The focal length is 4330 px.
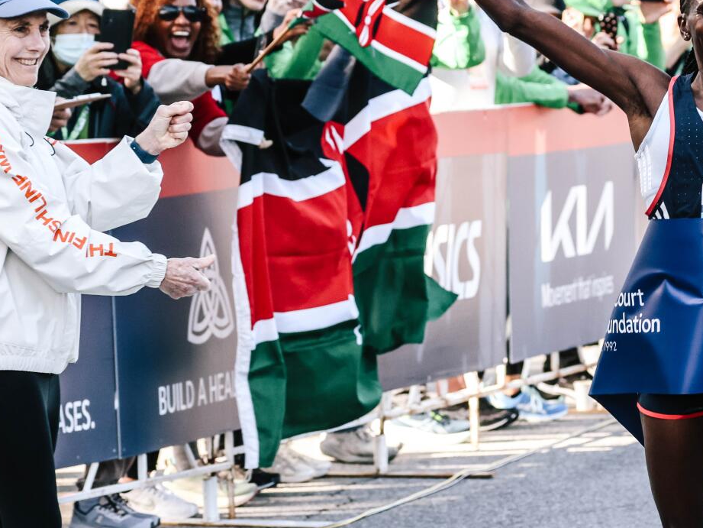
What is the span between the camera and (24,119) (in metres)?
11.6

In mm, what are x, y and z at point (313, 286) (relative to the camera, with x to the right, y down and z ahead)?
(-161, 93, 18235)

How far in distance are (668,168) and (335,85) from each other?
8.20 meters

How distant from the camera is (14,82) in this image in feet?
38.0

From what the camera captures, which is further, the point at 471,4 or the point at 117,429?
the point at 471,4

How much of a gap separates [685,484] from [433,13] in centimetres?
896

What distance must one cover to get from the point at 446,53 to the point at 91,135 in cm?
453

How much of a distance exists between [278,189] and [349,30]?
77 centimetres

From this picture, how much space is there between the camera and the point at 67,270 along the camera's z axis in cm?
1136

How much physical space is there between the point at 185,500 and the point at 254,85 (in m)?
2.11

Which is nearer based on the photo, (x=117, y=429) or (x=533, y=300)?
(x=117, y=429)

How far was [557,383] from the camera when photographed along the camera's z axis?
25.1 meters

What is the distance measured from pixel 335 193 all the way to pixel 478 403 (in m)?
5.27

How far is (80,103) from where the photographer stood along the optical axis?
15.3 m

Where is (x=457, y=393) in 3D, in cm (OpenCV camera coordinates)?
(55, 66, 2224)

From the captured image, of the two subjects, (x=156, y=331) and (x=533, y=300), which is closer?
(x=156, y=331)

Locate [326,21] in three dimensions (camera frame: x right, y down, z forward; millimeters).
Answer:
(-105, -1010, 18025)

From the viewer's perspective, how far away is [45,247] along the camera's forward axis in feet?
37.0

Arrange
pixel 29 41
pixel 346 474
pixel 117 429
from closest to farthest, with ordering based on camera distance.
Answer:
pixel 29 41 → pixel 117 429 → pixel 346 474

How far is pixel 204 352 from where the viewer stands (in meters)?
18.1

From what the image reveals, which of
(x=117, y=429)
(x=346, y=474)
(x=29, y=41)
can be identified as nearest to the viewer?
(x=29, y=41)

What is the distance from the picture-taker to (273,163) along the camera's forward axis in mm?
17980

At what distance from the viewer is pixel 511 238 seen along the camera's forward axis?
22284mm
